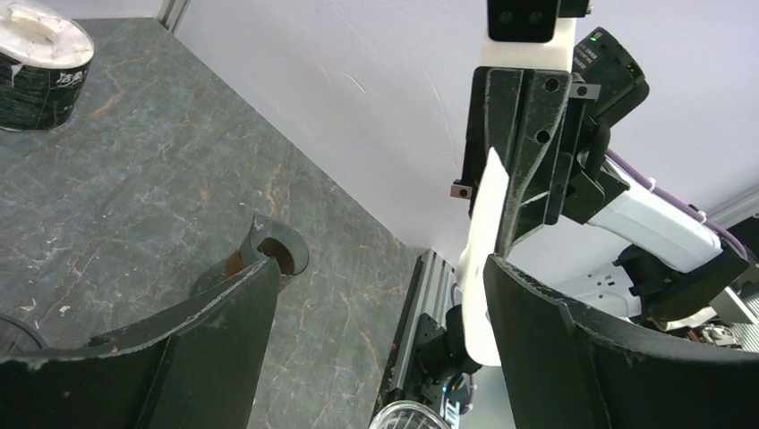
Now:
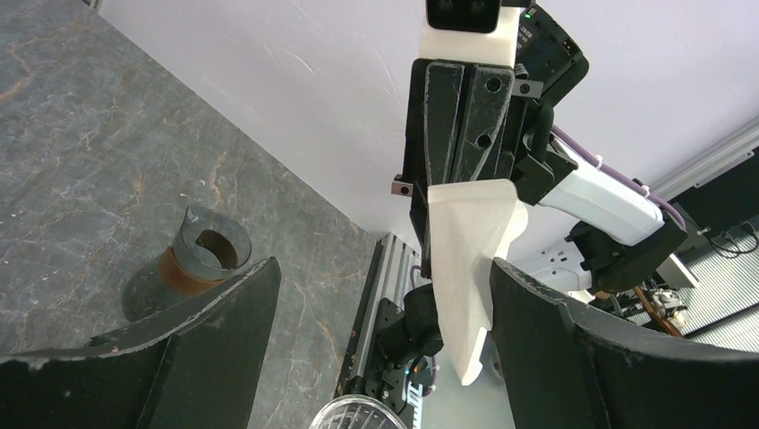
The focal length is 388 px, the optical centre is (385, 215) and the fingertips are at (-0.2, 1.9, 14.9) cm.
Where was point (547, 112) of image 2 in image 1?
[603, 132]
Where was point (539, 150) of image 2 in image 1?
[592, 168]
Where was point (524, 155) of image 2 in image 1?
[577, 171]
